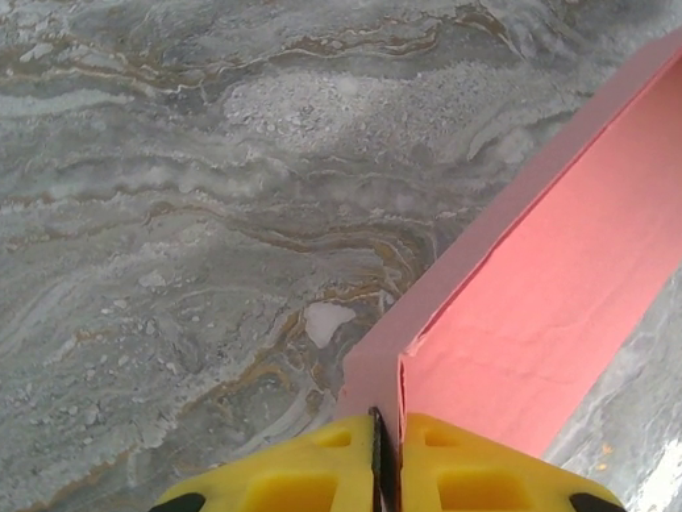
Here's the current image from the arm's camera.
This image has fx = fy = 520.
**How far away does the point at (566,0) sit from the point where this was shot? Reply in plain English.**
Depth: 303 millimeters.

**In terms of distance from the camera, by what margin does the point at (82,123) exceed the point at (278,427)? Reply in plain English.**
51 millimeters.

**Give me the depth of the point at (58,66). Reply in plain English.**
The camera is 269 millimeters from the point at (58,66).

